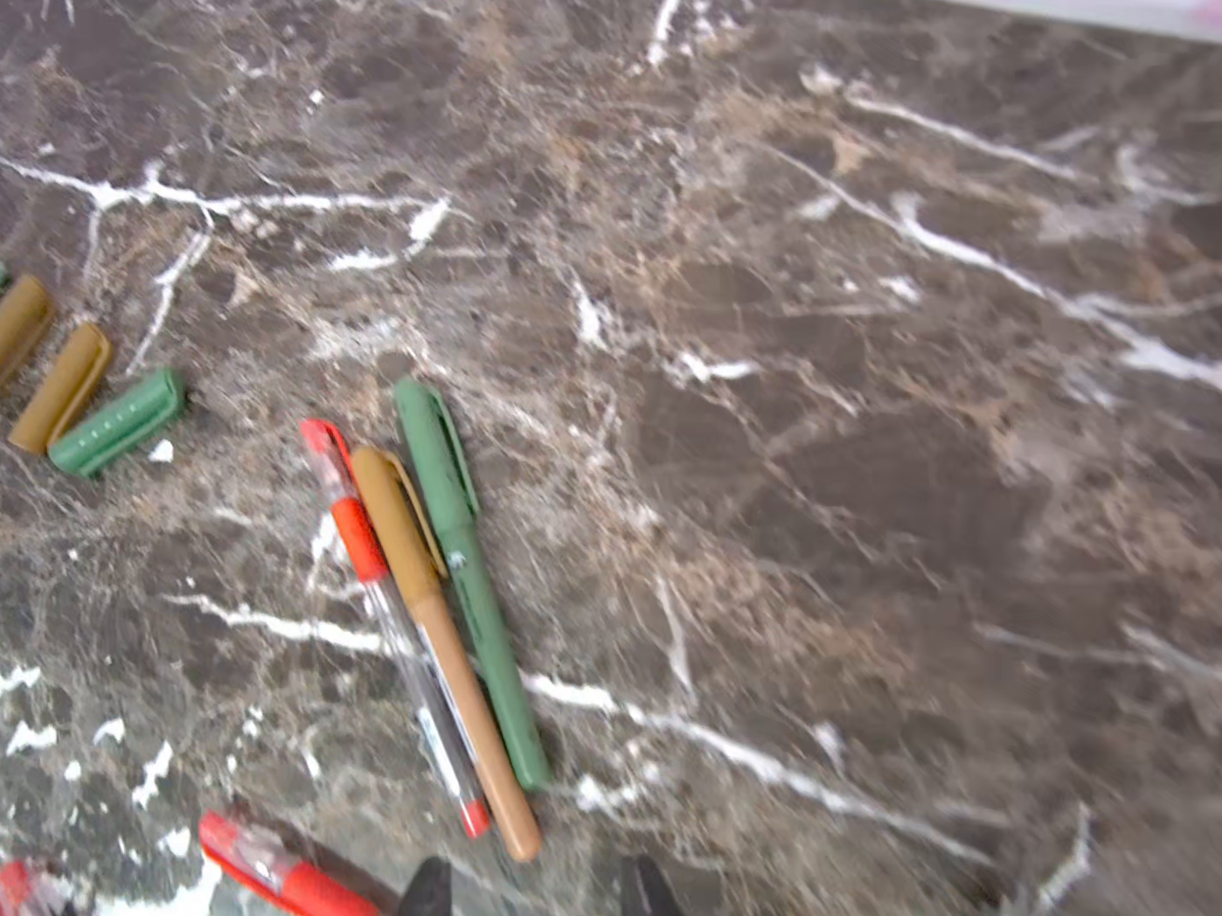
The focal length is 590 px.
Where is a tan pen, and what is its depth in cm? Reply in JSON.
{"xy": [388, 493], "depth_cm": 20.8}
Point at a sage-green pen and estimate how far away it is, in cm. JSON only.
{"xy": [428, 427], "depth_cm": 21.2}
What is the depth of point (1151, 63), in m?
0.211
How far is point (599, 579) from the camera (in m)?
0.198
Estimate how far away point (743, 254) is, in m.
0.220
